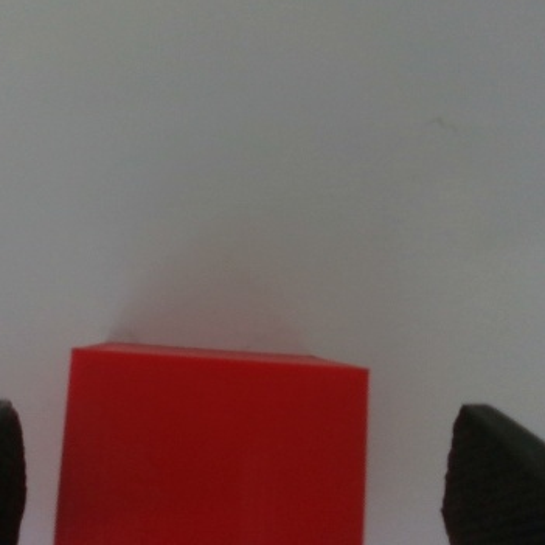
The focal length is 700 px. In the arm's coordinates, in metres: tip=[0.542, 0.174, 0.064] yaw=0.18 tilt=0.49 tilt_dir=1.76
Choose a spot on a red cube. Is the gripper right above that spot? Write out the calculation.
Red cube: pixel (215, 458)
Going straight down, the gripper lands at: (238, 451)
Gap right in the picture ≈ -0.003 m
Gap up in the picture ≈ -0.001 m
Picture right, in the arm's axes = (cos(yaw), sin(yaw)) = (cos(0.18), sin(0.18)) = (0.984, 0.179)
Picture up, in the arm's axes = (-sin(yaw), cos(yaw)) = (-0.179, 0.984)
Move = gap right × picture right + gap up × picture up = -0.003 × (0.984, 0.179) + (-0.001) × (-0.179, 0.984) = (-0.003, -0.002) m
Target = tip + move = (0.542, 0.174) + (-0.003, -0.002) = (0.539, 0.172) m
Length of the move = √((-0.003)² + (-0.002)²) = 0.004 m
Lined up (within 0.02 m)? 0.004 < 0.02, so yes
